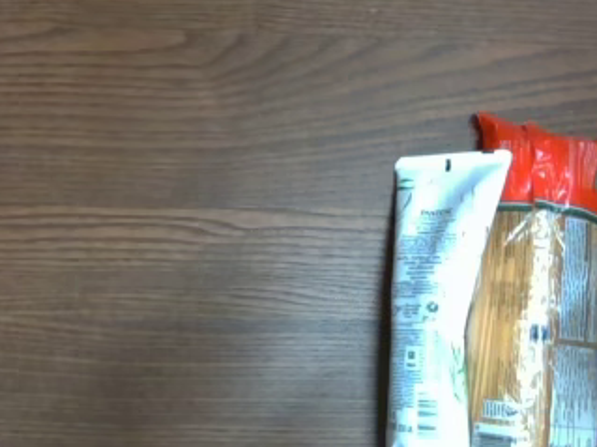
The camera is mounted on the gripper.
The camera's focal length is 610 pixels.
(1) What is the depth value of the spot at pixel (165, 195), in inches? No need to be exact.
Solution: 16 in
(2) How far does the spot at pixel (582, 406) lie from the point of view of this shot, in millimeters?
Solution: 348 mm
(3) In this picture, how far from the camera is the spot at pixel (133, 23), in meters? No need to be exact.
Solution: 0.42 m
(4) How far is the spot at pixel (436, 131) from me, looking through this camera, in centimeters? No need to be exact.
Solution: 41 cm
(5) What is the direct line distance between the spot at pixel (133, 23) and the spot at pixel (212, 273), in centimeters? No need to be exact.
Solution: 18 cm
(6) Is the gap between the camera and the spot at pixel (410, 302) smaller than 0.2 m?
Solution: no
